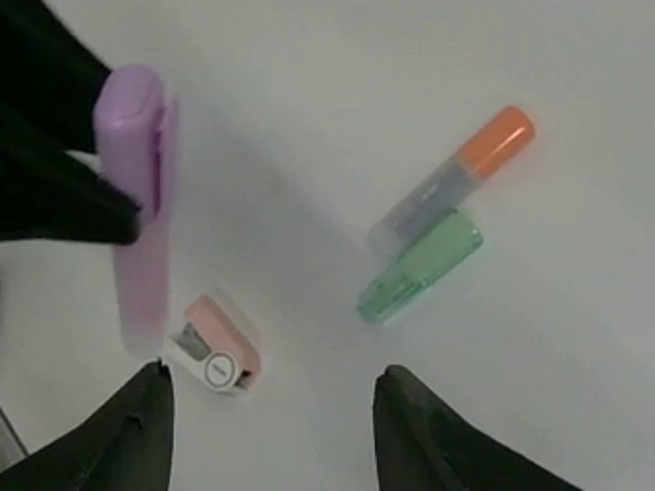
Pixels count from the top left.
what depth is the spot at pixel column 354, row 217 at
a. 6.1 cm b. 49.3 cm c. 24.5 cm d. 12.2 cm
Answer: b
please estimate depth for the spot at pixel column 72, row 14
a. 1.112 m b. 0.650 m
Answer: b
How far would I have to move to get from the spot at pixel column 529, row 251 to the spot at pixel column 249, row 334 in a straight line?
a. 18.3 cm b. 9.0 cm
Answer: a
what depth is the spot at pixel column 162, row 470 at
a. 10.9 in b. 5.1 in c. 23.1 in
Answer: b
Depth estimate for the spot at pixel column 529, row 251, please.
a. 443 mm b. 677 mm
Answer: a
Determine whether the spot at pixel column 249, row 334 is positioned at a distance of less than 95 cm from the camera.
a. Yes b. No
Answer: a
